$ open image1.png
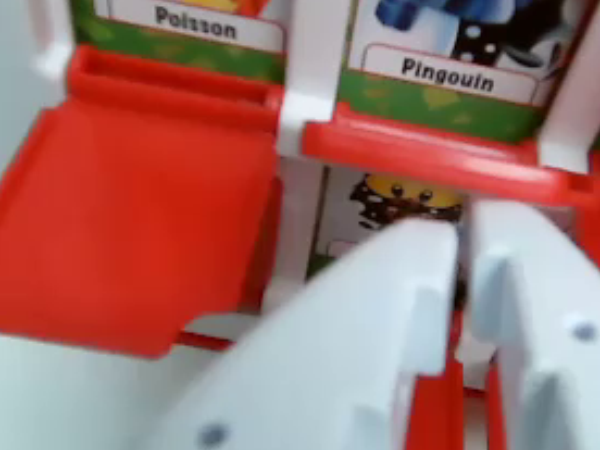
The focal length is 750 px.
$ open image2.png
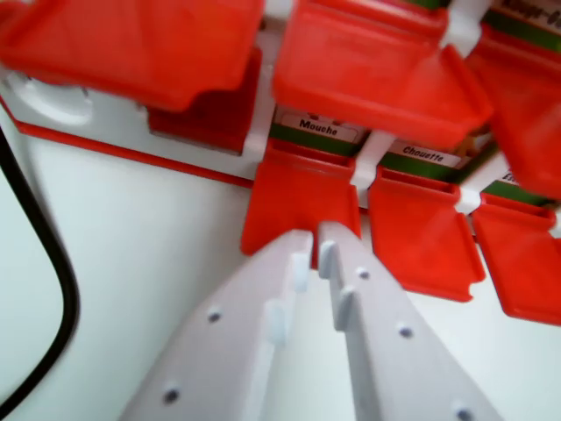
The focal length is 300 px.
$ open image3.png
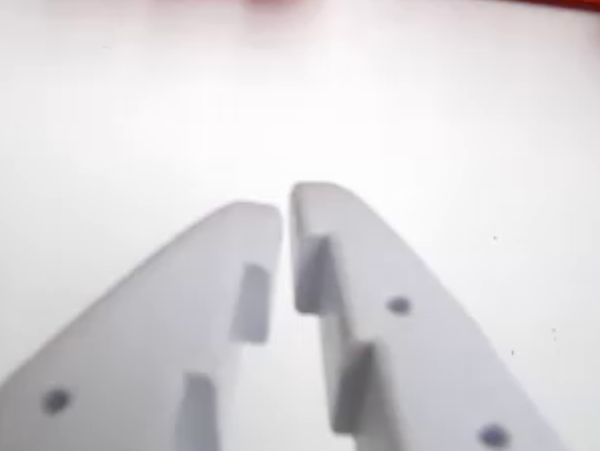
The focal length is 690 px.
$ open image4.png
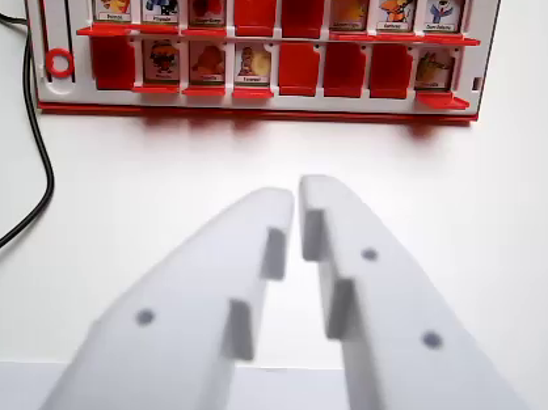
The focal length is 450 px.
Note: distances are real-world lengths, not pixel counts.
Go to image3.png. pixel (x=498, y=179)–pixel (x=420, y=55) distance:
46 millimeters
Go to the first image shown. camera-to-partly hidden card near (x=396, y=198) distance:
107 millimeters
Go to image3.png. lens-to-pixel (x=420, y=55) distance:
224 millimeters
